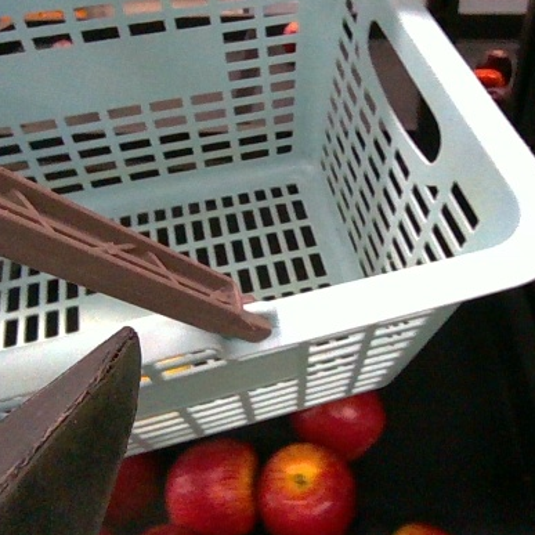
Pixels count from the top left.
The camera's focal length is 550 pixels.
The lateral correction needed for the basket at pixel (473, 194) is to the right.
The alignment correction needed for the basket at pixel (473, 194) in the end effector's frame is 6 cm to the right and 4 cm down.
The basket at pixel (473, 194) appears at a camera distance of 24 cm.
